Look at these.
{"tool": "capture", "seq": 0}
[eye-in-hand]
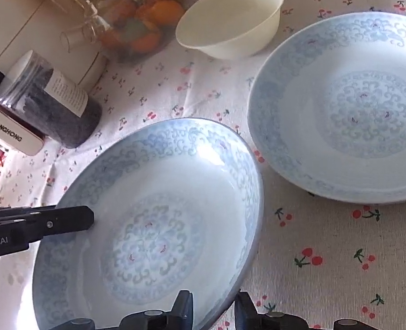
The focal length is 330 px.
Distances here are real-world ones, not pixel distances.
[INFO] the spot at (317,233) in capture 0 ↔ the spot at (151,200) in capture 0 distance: 11 cm
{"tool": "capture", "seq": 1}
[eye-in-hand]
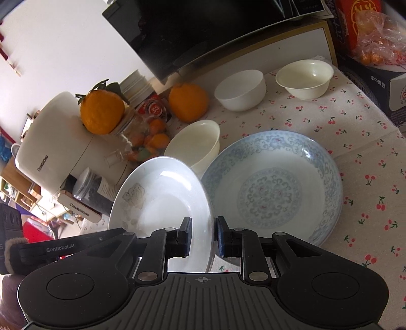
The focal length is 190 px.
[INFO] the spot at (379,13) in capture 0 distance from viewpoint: 23 cm
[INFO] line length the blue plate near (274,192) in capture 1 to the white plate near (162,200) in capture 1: 13 cm
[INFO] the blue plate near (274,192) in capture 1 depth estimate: 22 cm
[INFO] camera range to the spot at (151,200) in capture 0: 21 cm
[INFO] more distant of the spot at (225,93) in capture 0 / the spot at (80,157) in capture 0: the spot at (80,157) in capture 0
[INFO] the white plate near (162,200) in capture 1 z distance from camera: 19 cm
